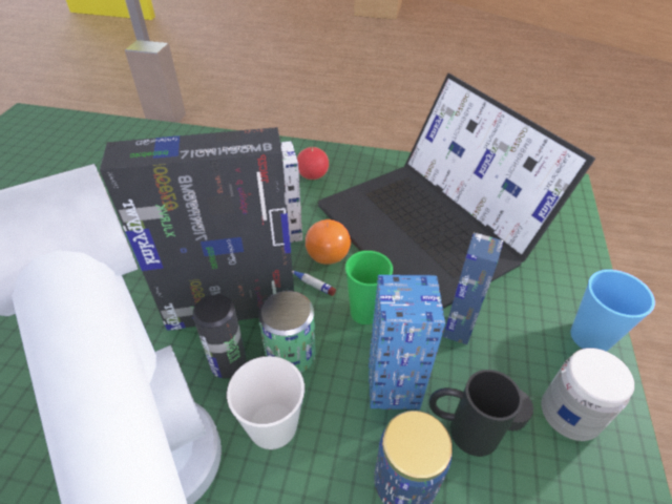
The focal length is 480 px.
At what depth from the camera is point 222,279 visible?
27.28 inches

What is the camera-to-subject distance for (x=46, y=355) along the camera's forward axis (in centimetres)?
37.4

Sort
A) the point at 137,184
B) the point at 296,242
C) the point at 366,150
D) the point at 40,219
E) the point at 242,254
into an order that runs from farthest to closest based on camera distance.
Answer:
the point at 366,150
the point at 296,242
the point at 242,254
the point at 137,184
the point at 40,219

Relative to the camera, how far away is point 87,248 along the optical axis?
0.41 meters

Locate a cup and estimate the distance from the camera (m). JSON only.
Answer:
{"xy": [605, 321], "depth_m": 0.670}

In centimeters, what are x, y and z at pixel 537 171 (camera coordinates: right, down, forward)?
(34.0, -13.6, 81.2)

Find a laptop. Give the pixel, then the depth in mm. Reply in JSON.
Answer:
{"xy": [463, 189], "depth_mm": 928}

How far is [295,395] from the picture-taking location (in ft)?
2.04

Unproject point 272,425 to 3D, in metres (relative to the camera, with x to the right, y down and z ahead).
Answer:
(-0.072, 0.198, 0.548)

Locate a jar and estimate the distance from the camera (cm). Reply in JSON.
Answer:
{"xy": [587, 394], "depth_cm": 57.0}

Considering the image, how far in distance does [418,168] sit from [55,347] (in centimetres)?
78.9

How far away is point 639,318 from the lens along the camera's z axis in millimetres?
649

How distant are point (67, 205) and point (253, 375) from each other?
313mm

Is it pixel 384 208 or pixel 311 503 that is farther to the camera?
pixel 384 208

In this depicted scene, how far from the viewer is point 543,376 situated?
27.67 inches

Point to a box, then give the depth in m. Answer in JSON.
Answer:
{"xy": [473, 287], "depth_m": 0.650}

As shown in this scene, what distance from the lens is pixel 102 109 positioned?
249.8cm

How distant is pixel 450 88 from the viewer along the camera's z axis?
3.061 ft

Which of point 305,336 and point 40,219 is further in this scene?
point 305,336

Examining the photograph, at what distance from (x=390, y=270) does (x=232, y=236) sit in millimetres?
232

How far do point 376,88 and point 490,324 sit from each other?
217.0 centimetres
